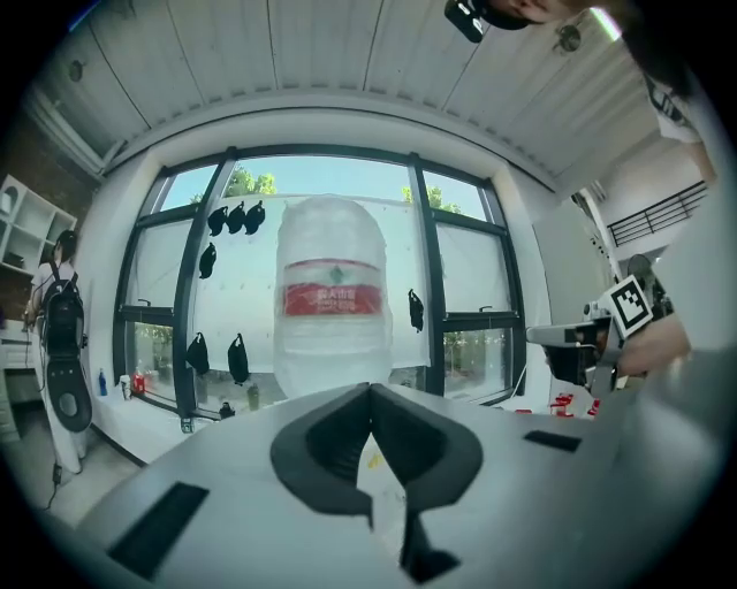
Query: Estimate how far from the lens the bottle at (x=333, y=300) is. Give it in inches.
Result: Its depth is about 11.6 in.
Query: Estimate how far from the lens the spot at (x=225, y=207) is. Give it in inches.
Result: Its depth is about 43.2 in.
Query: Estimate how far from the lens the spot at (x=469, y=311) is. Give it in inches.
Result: Its depth is about 48.4 in.
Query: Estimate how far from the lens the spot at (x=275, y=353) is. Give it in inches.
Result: Its depth is about 12.4 in.
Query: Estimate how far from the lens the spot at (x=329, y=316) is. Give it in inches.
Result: Its depth is about 11.4 in.
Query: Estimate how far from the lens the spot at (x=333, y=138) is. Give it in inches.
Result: Its depth is about 48.7 in.
